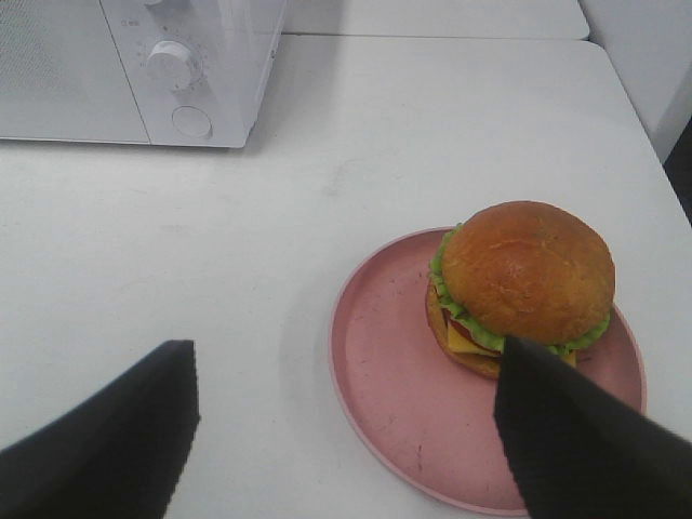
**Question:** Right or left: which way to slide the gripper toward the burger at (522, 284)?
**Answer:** right

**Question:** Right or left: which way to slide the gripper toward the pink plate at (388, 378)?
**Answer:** right

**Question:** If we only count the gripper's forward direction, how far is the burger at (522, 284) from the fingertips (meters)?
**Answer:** 0.184 meters

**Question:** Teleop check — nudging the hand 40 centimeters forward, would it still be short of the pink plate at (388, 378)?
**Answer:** nope

